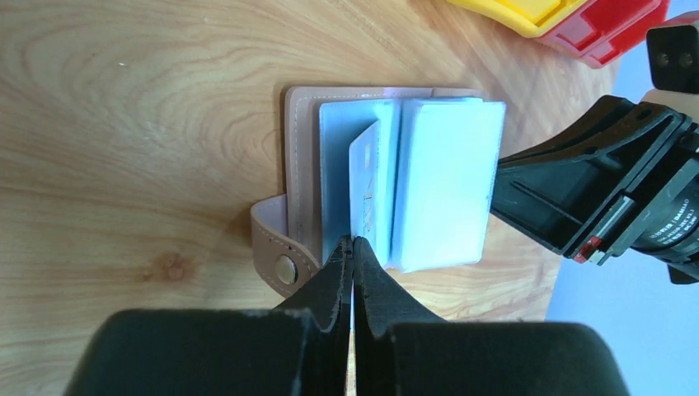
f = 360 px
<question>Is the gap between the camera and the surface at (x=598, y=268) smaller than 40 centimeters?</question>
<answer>No</answer>
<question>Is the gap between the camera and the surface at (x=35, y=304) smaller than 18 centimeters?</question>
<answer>Yes</answer>
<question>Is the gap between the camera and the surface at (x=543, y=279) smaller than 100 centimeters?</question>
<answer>Yes</answer>
